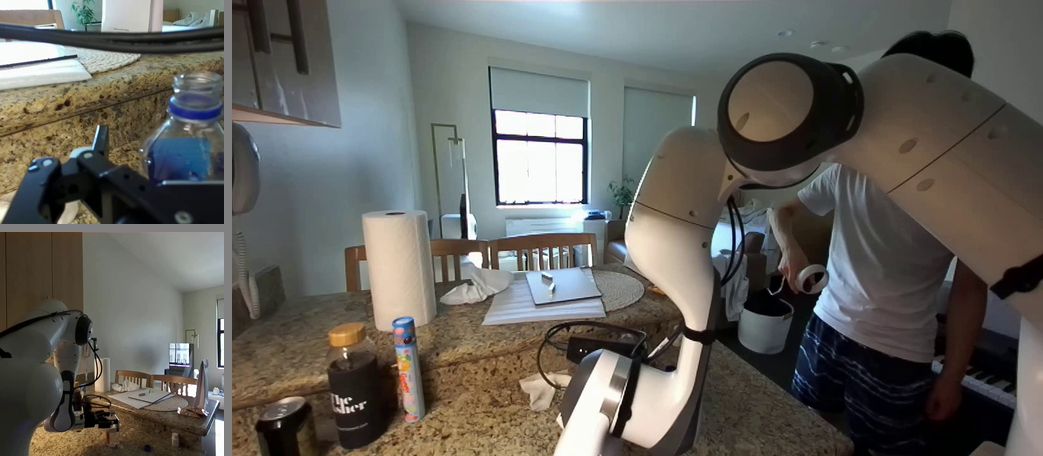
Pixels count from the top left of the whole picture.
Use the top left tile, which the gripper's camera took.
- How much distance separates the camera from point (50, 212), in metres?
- Around 0.09m
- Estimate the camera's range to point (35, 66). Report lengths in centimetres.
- Around 37cm
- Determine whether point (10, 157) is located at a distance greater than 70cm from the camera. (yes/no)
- No
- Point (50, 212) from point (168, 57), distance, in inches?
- Around 16in
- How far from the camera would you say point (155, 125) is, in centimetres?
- Around 40cm
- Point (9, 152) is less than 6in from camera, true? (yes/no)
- No
